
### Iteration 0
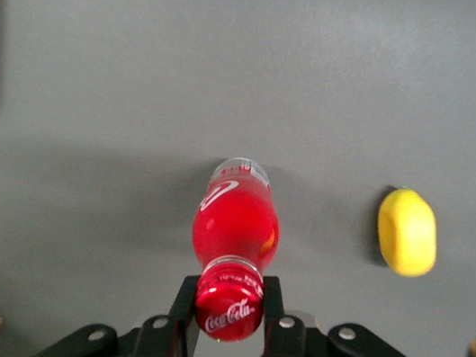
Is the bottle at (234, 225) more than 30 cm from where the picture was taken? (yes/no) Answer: No
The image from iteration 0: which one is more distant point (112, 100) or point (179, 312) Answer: Point (112, 100)

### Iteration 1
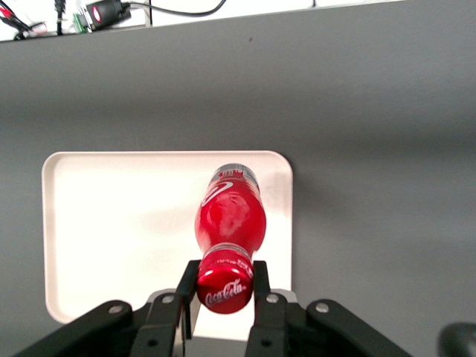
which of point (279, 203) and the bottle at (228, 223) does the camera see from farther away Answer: Point (279, 203)
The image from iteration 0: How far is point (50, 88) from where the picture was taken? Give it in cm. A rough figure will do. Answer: 34 cm

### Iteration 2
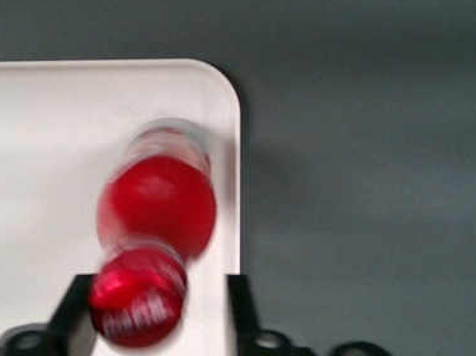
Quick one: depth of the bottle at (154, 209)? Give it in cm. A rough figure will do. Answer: 18 cm

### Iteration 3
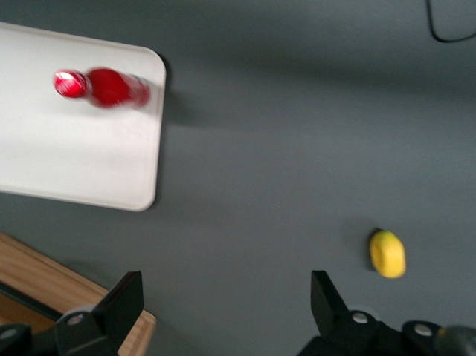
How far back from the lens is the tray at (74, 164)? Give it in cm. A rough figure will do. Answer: 48 cm
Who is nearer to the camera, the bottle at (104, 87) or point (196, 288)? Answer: The bottle at (104, 87)
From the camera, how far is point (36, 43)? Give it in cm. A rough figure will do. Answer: 43 cm
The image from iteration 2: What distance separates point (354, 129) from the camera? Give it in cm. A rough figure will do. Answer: 32 cm
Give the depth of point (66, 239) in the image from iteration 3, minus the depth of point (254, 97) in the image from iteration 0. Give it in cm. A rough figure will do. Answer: 18 cm
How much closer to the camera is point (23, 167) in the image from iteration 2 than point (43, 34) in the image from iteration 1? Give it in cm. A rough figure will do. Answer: 14 cm
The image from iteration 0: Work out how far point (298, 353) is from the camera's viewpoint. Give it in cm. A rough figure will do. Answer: 9 cm
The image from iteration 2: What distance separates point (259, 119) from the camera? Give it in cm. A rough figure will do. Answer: 31 cm
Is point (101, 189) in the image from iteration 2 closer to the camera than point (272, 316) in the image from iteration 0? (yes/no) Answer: No
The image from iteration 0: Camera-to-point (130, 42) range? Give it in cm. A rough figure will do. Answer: 32 cm
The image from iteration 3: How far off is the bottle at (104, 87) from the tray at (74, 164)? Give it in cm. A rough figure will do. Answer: 21 cm
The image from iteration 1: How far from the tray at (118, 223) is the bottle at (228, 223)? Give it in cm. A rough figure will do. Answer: 31 cm
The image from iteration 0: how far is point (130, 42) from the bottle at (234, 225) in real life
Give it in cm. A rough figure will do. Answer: 23 cm
